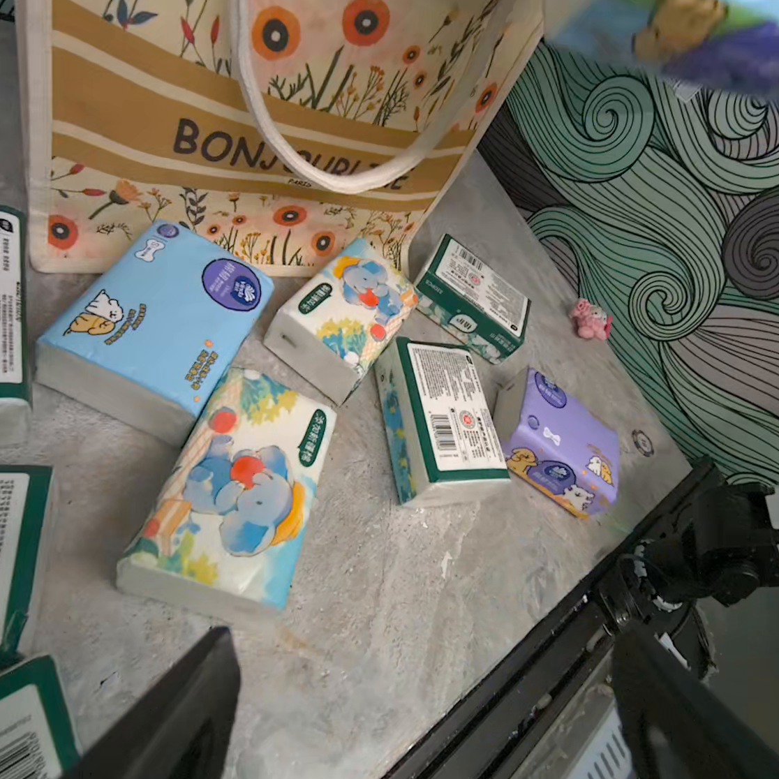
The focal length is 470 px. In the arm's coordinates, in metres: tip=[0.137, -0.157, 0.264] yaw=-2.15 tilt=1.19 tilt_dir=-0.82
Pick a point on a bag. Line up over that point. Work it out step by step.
Bag: at (199, 88)
Where the gripper would land: (198, 716)
Gap right in the image ≈ -0.111 m
Gap up in the image ≈ 0.301 m
Image right, in the arm's axes = (cos(yaw), sin(yaw)) = (cos(-2.15), sin(-2.15)) = (-0.547, -0.837)
Image up, in the arm's axes = (-sin(yaw), cos(yaw)) = (0.837, -0.547)
Move = gap right × image right + gap up × image up = -0.111 × (-0.547, -0.837) + 0.301 × (0.837, -0.547) = (0.313, -0.072) m
Target = tip + move = (0.137, -0.157) + (0.313, -0.072) = (0.450, -0.229) m
Distance to move = √(0.313² + (-0.072)²) = 0.321 m
Lined up already (within 0.02 m)? 0.321 ≥ 0.02, so no
